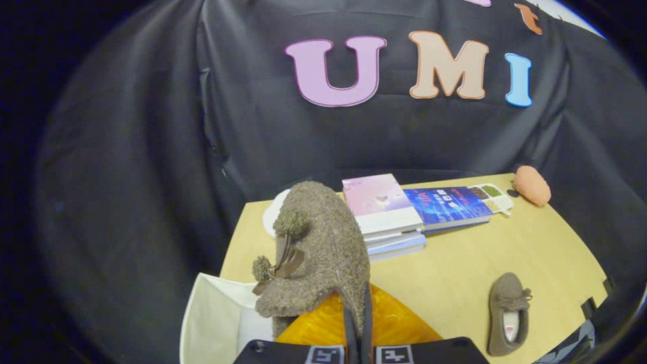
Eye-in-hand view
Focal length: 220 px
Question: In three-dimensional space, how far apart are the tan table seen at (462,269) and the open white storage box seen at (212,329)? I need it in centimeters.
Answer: 57.7

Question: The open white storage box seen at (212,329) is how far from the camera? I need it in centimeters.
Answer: 28.1

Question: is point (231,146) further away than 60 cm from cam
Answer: Yes.

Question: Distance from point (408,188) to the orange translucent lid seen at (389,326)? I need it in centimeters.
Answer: 79.0

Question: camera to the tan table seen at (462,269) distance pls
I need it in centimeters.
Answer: 40.7

